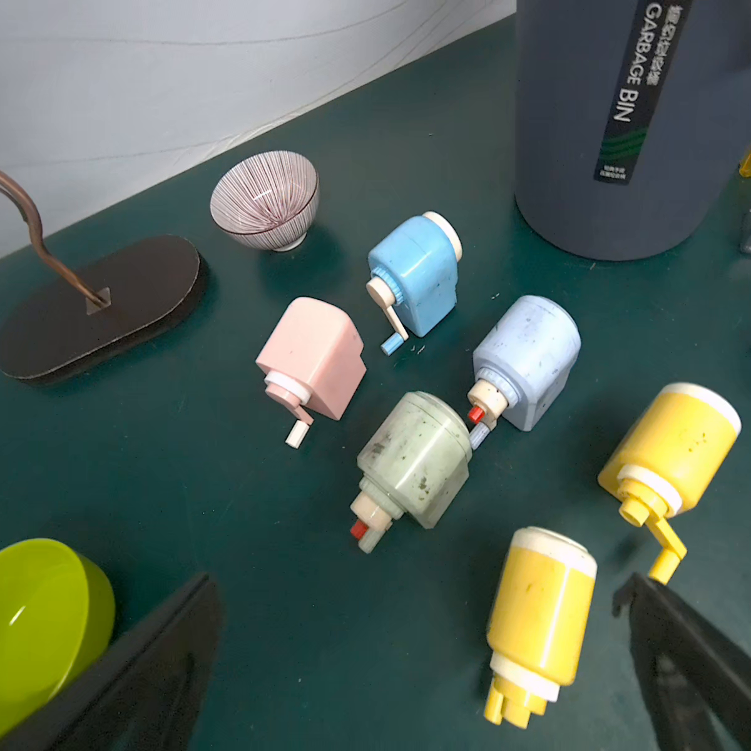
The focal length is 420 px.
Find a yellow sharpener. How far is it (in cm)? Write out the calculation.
Position in the image: (547, 582)
Edge pixels: (491, 620), (582, 639)
Size in pixels = √((582 - 491)² + (639 - 620)²) = 93 px
Physical size ≈ 4.6 cm
Depth = focal length · physical size / size in pixels = 420 · 4.6 / 93 = 20.8 cm
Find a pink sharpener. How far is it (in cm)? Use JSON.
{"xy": [310, 361], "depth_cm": 30.2}
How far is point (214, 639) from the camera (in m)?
0.09
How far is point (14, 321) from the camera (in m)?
0.44
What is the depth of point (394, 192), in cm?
48.1
